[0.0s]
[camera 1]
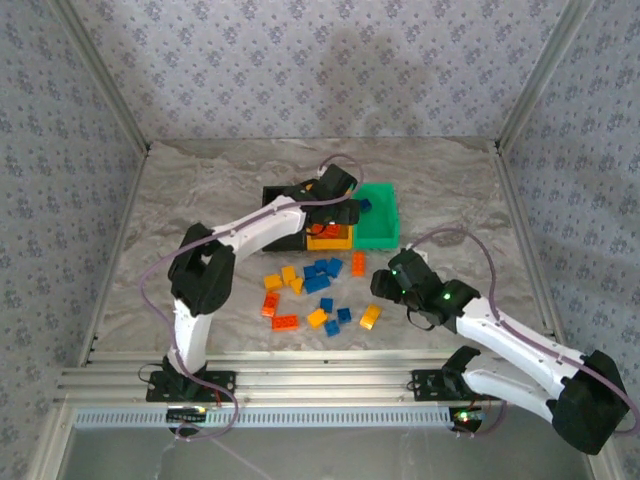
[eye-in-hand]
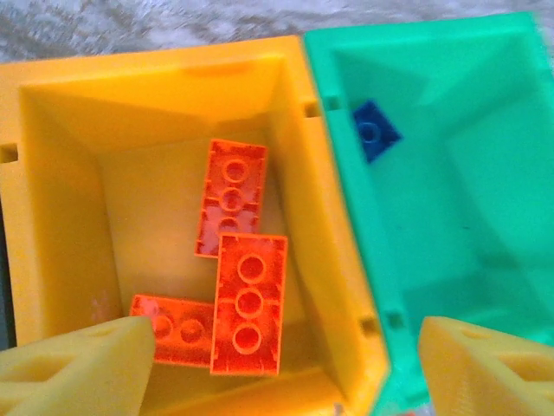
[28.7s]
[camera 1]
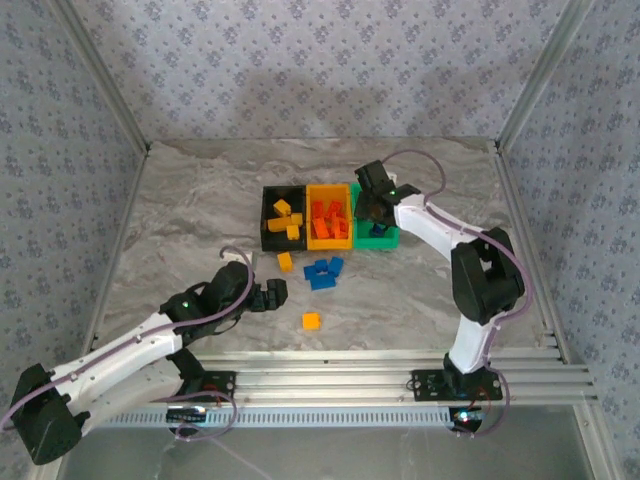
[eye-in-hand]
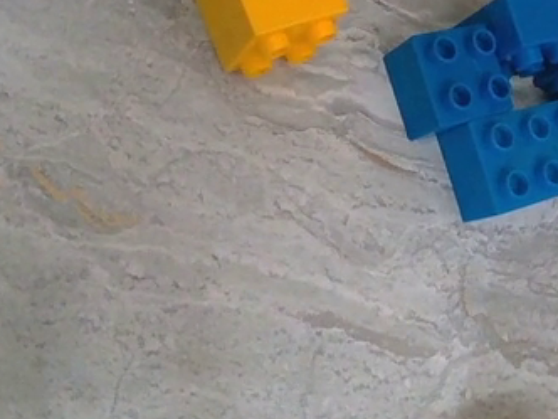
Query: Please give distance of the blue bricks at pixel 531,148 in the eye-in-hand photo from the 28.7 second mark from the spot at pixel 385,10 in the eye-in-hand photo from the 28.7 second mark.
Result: 0.070m
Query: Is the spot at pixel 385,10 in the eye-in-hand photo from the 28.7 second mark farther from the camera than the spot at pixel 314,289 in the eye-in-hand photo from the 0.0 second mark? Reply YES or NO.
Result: YES
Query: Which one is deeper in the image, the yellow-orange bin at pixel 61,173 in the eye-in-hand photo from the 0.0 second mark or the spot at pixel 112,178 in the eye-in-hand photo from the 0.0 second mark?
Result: The spot at pixel 112,178 in the eye-in-hand photo from the 0.0 second mark
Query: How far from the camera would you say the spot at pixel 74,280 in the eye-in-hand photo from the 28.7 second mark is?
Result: 0.182m
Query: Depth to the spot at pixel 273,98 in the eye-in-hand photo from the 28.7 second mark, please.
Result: 0.211m
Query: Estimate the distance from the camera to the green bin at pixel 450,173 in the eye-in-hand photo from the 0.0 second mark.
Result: 0.230m
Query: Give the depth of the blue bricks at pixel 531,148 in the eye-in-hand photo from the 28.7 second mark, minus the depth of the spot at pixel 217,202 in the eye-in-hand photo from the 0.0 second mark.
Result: 0.039m
